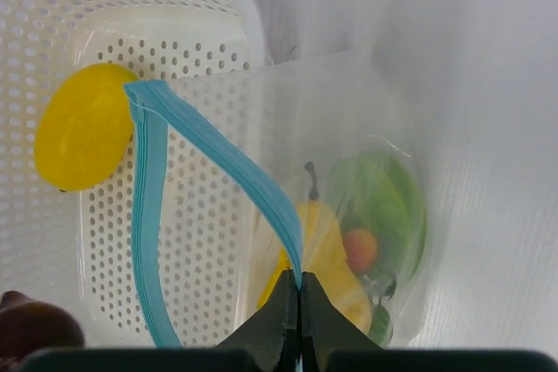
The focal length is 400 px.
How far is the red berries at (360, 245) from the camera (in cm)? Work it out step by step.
True size ~ 3.2 cm
Edges: (357, 228), (366, 271)
Size in pixels = sqrt((366 - 357)**2 + (271 - 228)**2) = 44 px
Distance = focal length * true size / size in pixels = 400 * 3.2 / 44 = 29.1 cm
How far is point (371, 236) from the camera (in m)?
0.288
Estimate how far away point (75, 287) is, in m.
0.390
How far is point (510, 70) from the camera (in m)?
0.255
